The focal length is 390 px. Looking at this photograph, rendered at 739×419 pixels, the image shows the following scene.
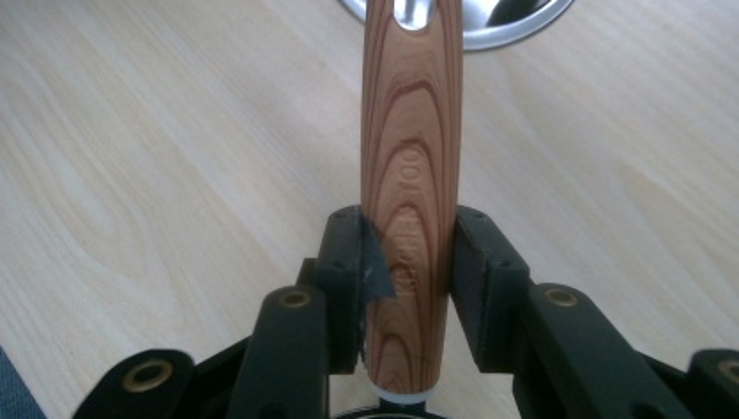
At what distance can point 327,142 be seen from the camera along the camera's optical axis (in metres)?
0.185

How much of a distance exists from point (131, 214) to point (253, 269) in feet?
0.211

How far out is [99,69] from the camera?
0.643 ft

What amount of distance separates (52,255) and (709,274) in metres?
0.296

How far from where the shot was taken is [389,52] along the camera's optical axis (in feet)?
0.229

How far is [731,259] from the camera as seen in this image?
17.0 centimetres

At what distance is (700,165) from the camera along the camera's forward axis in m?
0.179

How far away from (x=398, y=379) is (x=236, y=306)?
102 millimetres

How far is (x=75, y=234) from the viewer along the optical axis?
17.7 centimetres

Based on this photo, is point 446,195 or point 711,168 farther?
point 711,168

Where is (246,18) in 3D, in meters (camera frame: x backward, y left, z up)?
(-0.201, 0.064, 0.100)

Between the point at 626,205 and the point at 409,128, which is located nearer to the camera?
the point at 409,128

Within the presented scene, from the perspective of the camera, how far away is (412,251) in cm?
7.8

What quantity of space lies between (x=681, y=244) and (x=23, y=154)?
31.2cm

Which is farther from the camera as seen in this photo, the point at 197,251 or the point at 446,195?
the point at 197,251

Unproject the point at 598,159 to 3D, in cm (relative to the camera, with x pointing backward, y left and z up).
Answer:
(-18.1, -10.8, 2.3)

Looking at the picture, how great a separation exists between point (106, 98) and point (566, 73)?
231 mm

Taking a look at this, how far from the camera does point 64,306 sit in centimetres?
17.0

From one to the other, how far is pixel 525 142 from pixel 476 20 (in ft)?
0.223

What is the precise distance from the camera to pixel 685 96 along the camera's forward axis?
0.612 feet

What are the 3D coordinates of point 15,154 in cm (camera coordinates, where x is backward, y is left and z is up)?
(-18.7, 17.3, 2.7)
